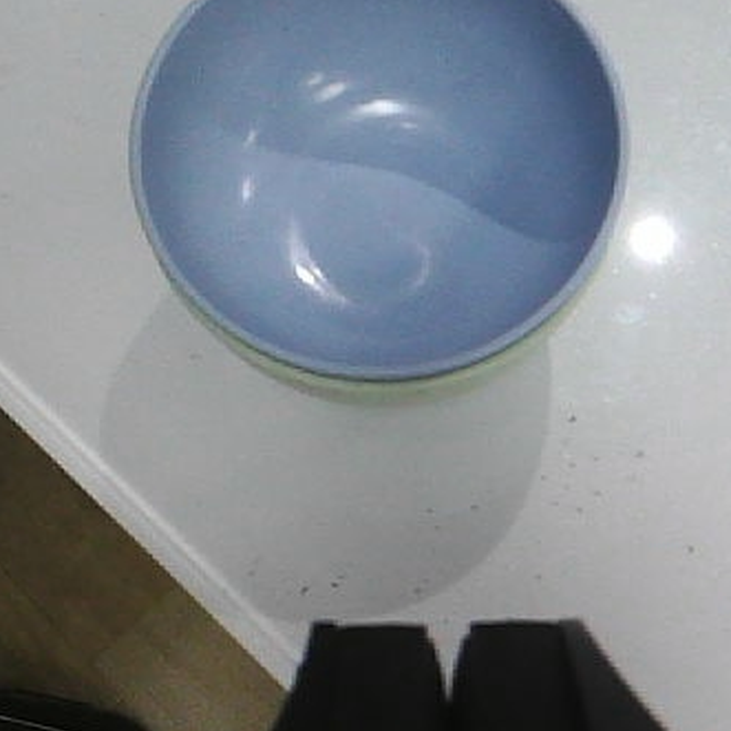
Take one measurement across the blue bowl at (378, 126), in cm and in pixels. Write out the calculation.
True size ≈ 13.3 cm
Opposite edges: (131, 153), (619, 153)
Apparent size = 619 - 131 = 488 px
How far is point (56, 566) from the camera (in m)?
1.07
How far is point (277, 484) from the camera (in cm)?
33.4
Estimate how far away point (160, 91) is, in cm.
30.3
